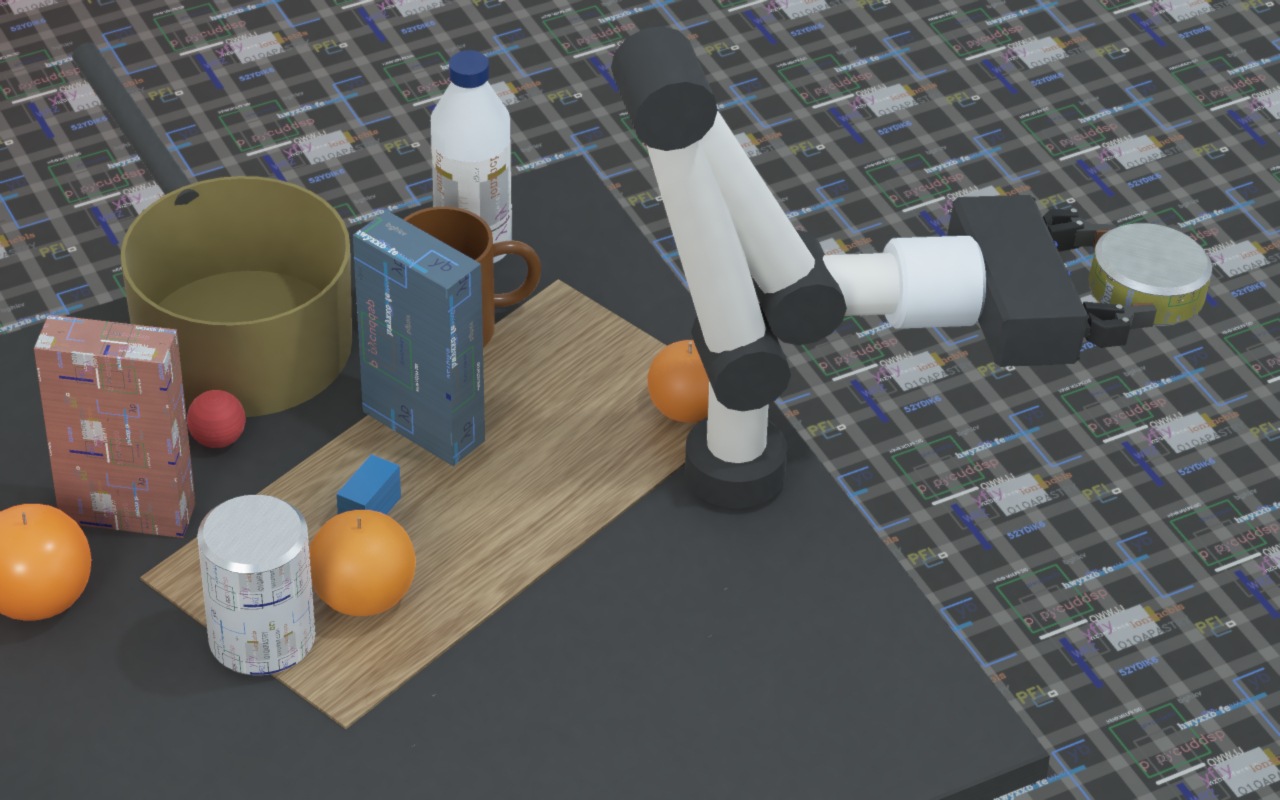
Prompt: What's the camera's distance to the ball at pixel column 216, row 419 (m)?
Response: 2.5 m

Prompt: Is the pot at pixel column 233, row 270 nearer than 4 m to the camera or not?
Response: yes

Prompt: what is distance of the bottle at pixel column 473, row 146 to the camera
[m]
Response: 2.6 m

